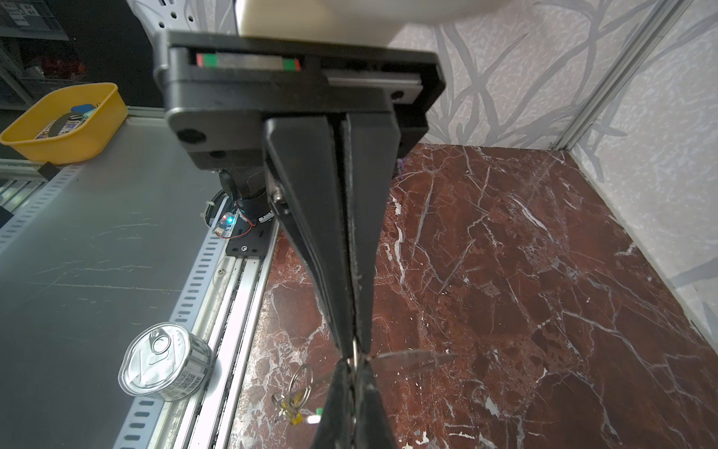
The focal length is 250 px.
From where this photo was taken, how far away is the spot at (427, 254) (m)? Number only.

0.469

If I'm looking through this camera, how far away is the spot at (530, 383) (m)? Number only.

0.354

what is distance of the spot at (640, 80) to the camera
Give it in m. Number only.

0.541

quick q: the spot at (503, 150) farther from cam than the spot at (315, 221)?

Yes

What distance is the spot at (515, 94) from the camera at (m)? Number only.

0.634

what depth is the spot at (463, 83) at
Give it in m. Number only.

0.620

Estimate the distance that separates the spot at (530, 383) and the spot at (640, 80). Give it in m. Number only.

0.646

